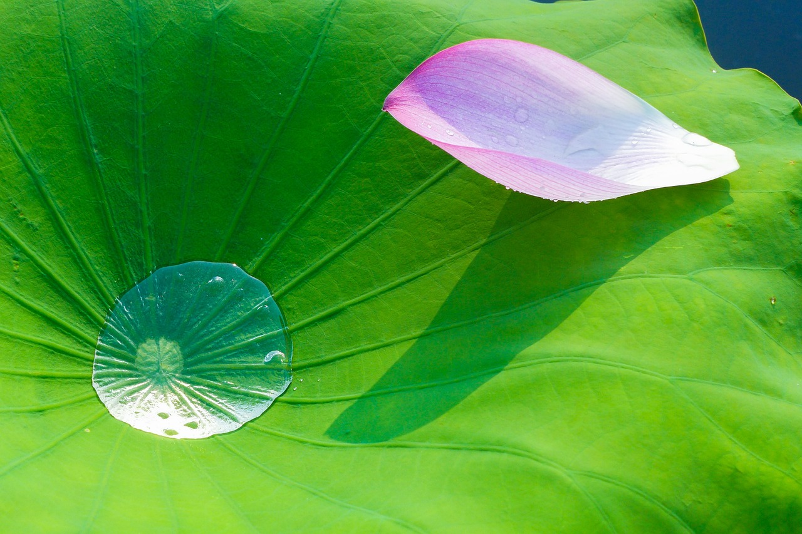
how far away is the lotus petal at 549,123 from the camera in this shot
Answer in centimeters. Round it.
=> Its depth is about 27 cm.
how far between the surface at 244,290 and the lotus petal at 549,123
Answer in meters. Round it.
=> Around 0.12 m, point to point.
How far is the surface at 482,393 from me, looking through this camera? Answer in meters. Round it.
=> The depth is 0.26 m.
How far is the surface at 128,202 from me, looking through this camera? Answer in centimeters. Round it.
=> The depth is 29 cm.
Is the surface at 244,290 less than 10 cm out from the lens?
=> no
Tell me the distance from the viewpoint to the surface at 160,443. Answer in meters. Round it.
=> The depth is 0.27 m.
